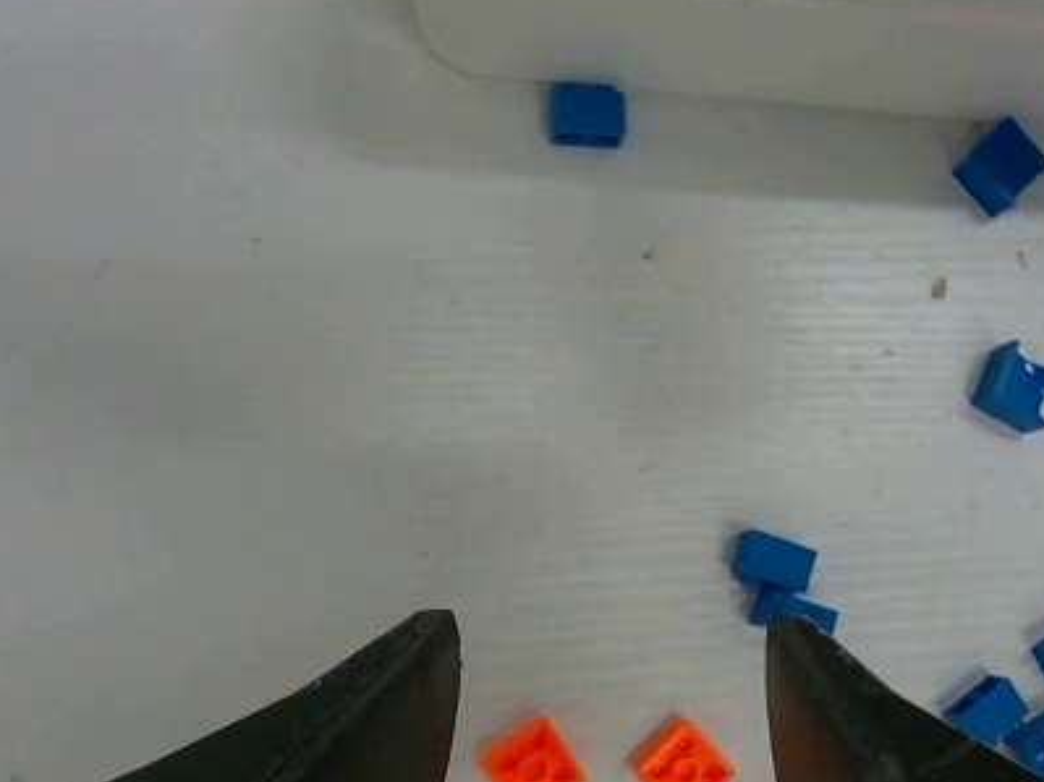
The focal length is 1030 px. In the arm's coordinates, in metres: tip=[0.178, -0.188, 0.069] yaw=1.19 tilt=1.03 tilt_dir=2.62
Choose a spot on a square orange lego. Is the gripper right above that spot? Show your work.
Square orange lego: pixel (686, 772)
Where the gripper would land: (562, 640)
Gap right in the picture ≈ 0.026 m
Gap up in the picture ≈ -0.028 m
Picture right, in the arm's axes = (cos(yaw), sin(yaw)) = (cos(1.19), sin(1.19)) = (0.372, 0.928)
Picture up, in the arm's axes = (-sin(yaw), cos(yaw)) = (-0.928, 0.372)
Move = gap right * picture right + gap up * picture up = 0.026 * (0.372, 0.928) + (-0.028) * (-0.928, 0.372) = (0.036, 0.014) m
New position = tip + move = (0.178, -0.188) + (0.036, 0.014) = (0.214, -0.174) m
Length of the move = sqrt(0.036^2 + 0.014^2) = 0.039 m
Lined up (within 0.02 m)? 0.039 >= 0.02, so no
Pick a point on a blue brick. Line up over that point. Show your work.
Blue brick: pixel (587, 111)
Where the gripper would land: (562, 640)
Gap right in the picture ≈ 0.003 m
Gap up in the picture ≈ 0.112 m
Picture right, in the arm's axes = (cos(yaw), sin(yaw)) = (cos(1.19), sin(1.19)) = (0.372, 0.928)
Picture up, in the arm's axes = (-sin(yaw), cos(yaw)) = (-0.928, 0.372)
Move = gap right * picture right + gap up * picture up = 0.003 * (0.372, 0.928) + 0.112 * (-0.928, 0.372) = (-0.103, 0.044) m
New position = tip + move = (0.178, -0.188) + (-0.103, 0.044) = (0.075, -0.144) m
Length of the move = sqrt((-0.103)^2 + 0.044^2) = 0.112 m
Lined up before the move (within 0.02 m)? 0.112 >= 0.02, so no
